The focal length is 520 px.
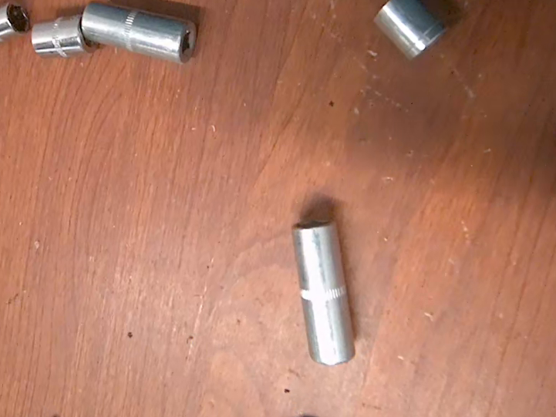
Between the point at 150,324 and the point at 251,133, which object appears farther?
the point at 150,324

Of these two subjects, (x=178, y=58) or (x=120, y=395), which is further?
(x=120, y=395)

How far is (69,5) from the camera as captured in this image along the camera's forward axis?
22.0cm

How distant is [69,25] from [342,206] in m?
0.133

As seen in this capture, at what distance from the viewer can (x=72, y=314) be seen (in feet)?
0.792

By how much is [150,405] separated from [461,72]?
18.2 cm

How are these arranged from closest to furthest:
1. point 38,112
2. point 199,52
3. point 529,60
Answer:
point 529,60 < point 199,52 < point 38,112

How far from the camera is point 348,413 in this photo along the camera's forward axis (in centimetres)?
21.6

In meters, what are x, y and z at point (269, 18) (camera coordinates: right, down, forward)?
(-0.005, -0.070, 0.201)

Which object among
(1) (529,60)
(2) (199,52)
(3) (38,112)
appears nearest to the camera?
(1) (529,60)

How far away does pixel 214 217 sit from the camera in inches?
8.59

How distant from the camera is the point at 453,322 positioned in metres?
0.203

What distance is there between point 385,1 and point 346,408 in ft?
0.474

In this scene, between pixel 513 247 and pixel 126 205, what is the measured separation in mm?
151

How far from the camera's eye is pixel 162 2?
0.210m

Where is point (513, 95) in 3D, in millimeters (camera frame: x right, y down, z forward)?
(76, -36, 187)

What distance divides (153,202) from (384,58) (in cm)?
10.9

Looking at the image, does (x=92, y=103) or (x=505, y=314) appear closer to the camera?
(x=505, y=314)

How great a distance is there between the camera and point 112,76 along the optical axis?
220 millimetres

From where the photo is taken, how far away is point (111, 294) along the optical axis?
0.770ft

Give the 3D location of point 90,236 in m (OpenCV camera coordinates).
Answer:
(-0.089, 0.012, 0.233)

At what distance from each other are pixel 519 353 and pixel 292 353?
0.079m

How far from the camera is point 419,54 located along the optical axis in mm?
191
